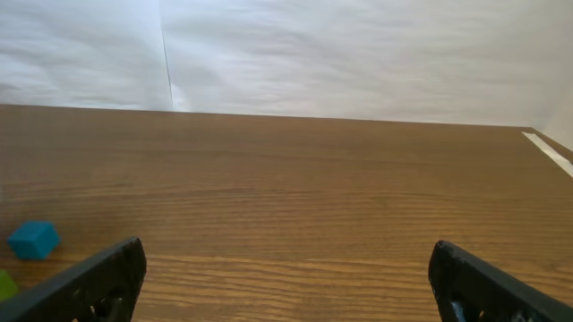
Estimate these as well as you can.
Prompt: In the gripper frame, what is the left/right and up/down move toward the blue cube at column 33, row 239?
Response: 25.3 cm to the left, 12.9 cm down

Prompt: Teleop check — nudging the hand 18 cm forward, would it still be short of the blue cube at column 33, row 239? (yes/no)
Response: No

